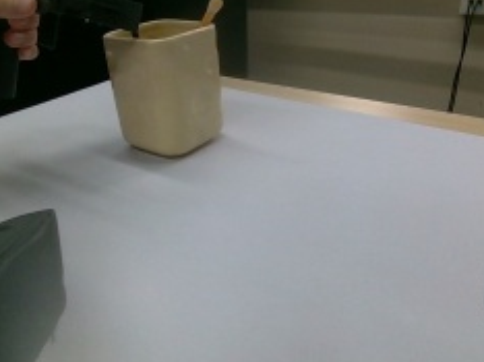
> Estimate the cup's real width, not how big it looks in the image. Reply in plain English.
The cup: about 0.100 meters.
